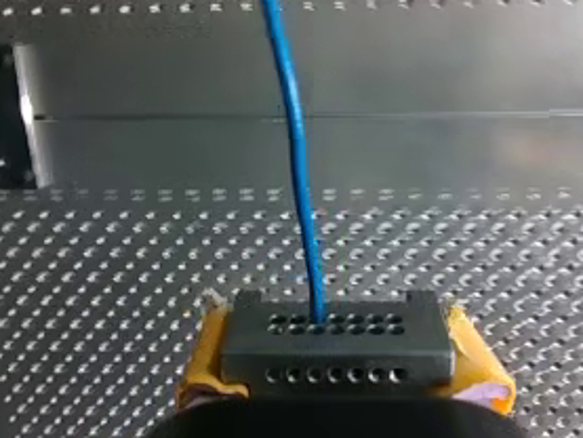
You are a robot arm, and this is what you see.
Point (x=455, y=11) or point (x=167, y=270), which one's closer?
(A) point (x=455, y=11)
(B) point (x=167, y=270)
Answer: A
Estimate depth: point (x=289, y=41).
(A) 0.753 m
(B) 0.128 m
(C) 0.231 m
(D) 0.417 m
Answer: D
What is the distance between the camera and point (x=497, y=66)?
(A) 1.194 m
(B) 0.405 m
(C) 0.695 m
(D) 0.236 m
Answer: B
Taking depth into account, what's the distance between point (x=289, y=41) and point (x=167, y=270)?
(A) 0.305 m
(B) 0.192 m
Answer: B
What is the distance between the camera and point (x=485, y=270)?
(A) 0.243 m
(B) 0.450 m
Answer: B
Depth of point (x=230, y=215) from the viewer?
(A) 0.464 m
(B) 0.684 m
Answer: A
need distance point (x=455, y=11) to point (x=230, y=215)
(A) 0.206 m
(B) 0.140 m
(C) 0.302 m
(D) 0.095 m
Answer: A
